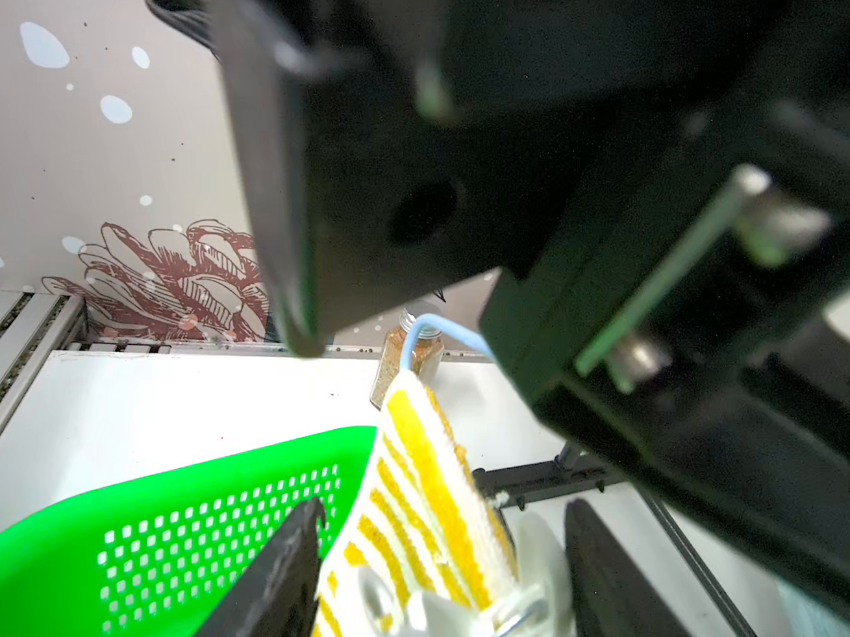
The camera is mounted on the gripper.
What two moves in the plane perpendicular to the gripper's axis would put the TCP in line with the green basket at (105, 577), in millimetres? Left by 184 millimetres and down by 159 millimetres
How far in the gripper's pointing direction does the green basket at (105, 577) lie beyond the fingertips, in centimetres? 7.8 centimetres
